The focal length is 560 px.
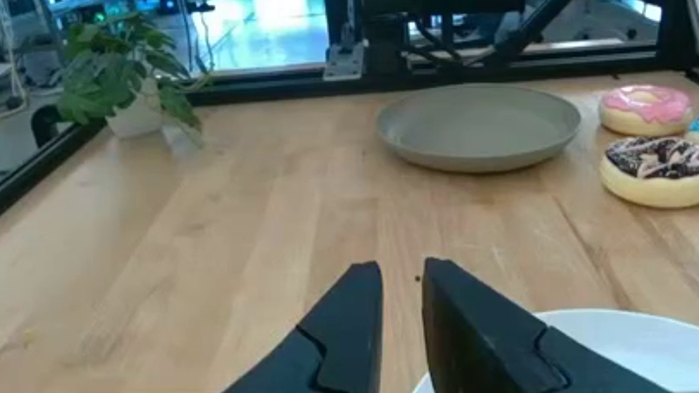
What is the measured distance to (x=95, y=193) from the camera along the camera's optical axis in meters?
0.517

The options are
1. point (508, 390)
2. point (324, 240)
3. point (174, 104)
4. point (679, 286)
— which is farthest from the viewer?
point (174, 104)

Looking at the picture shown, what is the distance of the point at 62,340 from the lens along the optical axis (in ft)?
1.110

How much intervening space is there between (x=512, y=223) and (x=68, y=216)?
372 mm

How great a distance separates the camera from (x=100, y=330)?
34.3cm

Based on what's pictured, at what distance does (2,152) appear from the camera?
2.866 meters

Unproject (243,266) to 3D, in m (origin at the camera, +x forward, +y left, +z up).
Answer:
(0.389, 0.074, -0.048)

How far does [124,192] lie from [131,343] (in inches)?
8.73

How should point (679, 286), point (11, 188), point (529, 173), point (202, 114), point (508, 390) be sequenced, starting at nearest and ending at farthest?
point (508, 390) → point (679, 286) → point (529, 173) → point (11, 188) → point (202, 114)

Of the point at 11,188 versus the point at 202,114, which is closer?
the point at 11,188

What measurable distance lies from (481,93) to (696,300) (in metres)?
0.350

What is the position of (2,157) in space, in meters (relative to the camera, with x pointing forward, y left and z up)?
(2.819, 1.785, 0.200)

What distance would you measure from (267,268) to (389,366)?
4.99 inches

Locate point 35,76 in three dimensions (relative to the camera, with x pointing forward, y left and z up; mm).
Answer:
(3733, 2149, 819)

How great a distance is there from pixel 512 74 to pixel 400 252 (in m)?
0.403

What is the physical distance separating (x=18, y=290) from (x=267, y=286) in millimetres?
182

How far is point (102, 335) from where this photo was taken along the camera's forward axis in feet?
1.108

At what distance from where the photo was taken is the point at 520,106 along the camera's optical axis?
58.4 cm

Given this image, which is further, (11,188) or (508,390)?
(11,188)

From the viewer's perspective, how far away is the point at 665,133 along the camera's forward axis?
50.5cm

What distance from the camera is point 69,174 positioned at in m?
0.564

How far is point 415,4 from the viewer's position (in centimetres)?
67.6

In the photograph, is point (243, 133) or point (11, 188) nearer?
point (11, 188)
